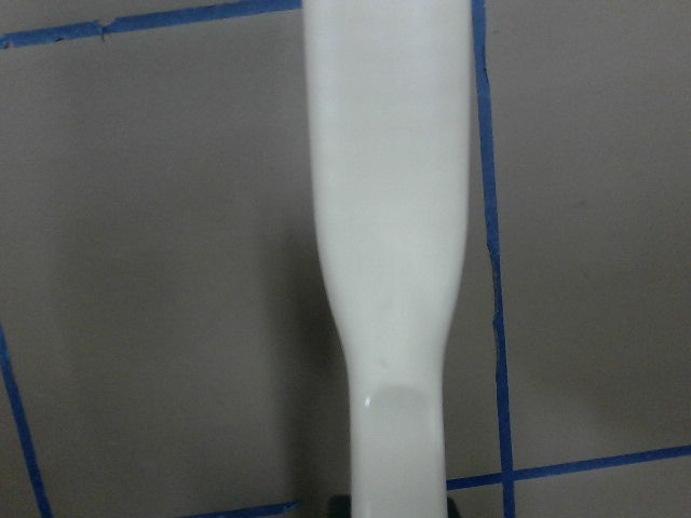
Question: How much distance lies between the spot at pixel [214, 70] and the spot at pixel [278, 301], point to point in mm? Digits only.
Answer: 180

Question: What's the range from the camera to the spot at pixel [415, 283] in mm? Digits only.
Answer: 129

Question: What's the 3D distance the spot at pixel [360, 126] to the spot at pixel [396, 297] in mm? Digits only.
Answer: 44

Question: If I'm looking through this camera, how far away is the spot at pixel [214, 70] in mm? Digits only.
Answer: 363

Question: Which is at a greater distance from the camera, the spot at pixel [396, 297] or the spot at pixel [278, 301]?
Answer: spot at pixel [278, 301]

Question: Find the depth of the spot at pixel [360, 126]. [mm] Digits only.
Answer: 123

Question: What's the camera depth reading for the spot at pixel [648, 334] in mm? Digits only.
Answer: 414

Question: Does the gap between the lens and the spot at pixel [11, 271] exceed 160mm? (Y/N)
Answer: Y.

